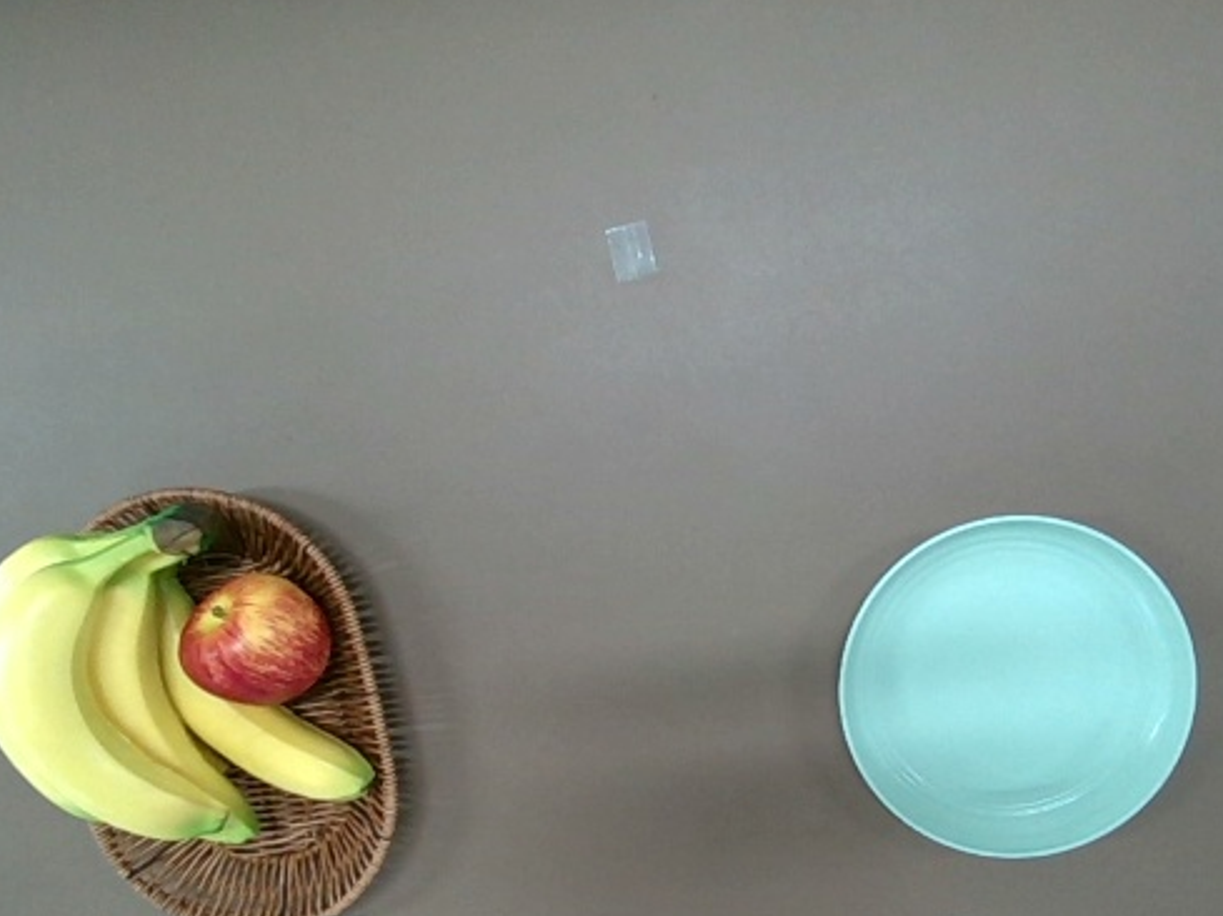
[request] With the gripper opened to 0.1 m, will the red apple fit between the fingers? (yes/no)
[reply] Yes
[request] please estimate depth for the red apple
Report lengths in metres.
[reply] 0.524 m
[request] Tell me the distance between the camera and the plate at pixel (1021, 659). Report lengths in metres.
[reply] 0.559 m
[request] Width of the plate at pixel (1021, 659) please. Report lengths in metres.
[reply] 0.196 m
